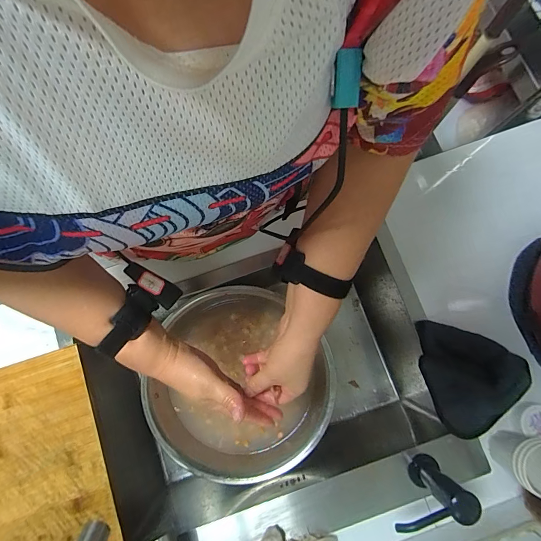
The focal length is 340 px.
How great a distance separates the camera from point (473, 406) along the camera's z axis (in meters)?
0.506

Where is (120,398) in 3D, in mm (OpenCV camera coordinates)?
(-292, 247, 654)

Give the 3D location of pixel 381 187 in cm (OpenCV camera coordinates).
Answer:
(10.2, -7.7, 31.8)

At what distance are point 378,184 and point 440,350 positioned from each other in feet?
1.111

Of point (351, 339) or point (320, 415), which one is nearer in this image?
point (320, 415)

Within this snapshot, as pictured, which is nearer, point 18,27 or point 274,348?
point 18,27

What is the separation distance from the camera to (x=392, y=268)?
0.584 meters

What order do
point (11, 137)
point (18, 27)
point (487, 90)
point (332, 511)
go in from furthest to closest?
point (487, 90) > point (332, 511) > point (11, 137) > point (18, 27)

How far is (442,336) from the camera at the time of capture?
539 millimetres

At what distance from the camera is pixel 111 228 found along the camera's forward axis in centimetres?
21.2

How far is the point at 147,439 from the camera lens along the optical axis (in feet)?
2.270

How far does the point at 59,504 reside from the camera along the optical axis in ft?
1.618

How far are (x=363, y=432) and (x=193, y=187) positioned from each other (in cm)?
69.4

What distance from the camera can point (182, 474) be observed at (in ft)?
2.306

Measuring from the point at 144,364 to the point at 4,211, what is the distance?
8.85 inches

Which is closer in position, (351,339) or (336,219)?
(336,219)

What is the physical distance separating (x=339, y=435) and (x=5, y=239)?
2.338 feet

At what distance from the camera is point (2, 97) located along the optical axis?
0.135 meters

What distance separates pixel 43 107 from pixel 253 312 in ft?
1.896

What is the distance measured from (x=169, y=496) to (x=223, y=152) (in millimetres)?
735

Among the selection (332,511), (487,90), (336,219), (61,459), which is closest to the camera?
(336,219)

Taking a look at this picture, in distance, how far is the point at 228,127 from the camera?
183mm

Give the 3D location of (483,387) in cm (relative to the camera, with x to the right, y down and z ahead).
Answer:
(29.8, 16.5, 49.5)
